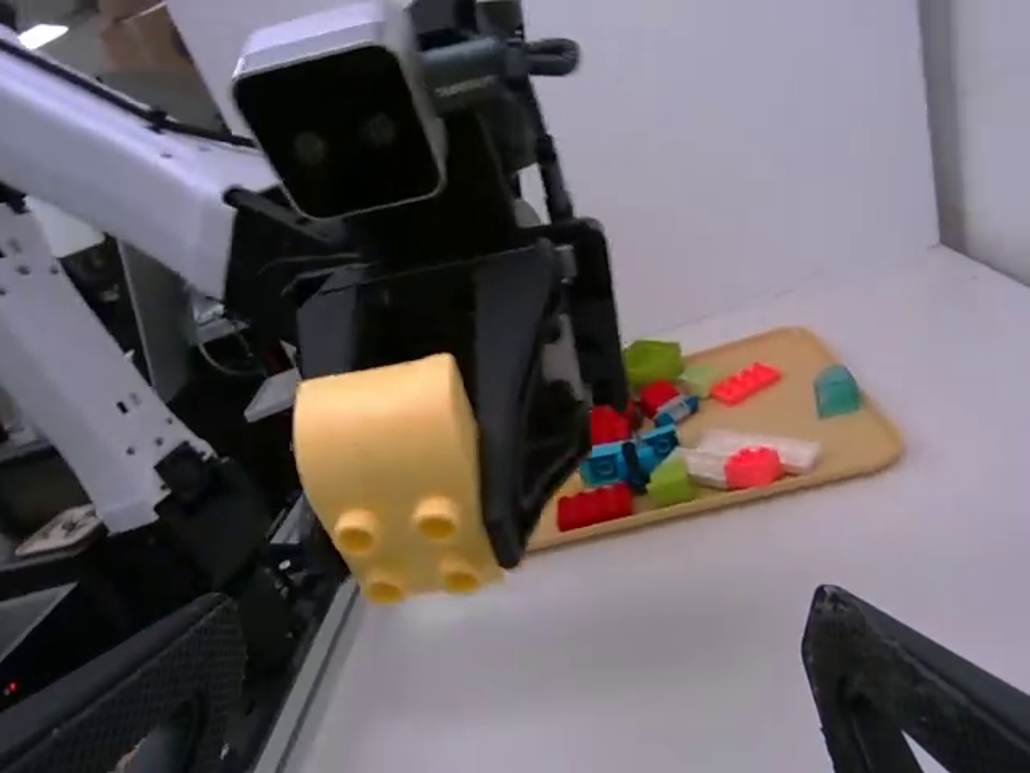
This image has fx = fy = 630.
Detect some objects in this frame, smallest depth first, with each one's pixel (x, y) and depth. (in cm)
- red toy block: [750, 467]; 49.5 cm
- white toy block: [797, 456]; 50.1 cm
- green toy block: [670, 485]; 50.5 cm
- wooden tray: [865, 442]; 51.1 cm
- white toy block: [704, 467]; 53.0 cm
- teal toy block: [837, 392]; 54.6 cm
- blue toy block: [662, 440]; 56.0 cm
- blue toy block: [681, 408]; 62.3 cm
- red toy block: [733, 390]; 63.2 cm
- green toy block: [699, 380]; 68.5 cm

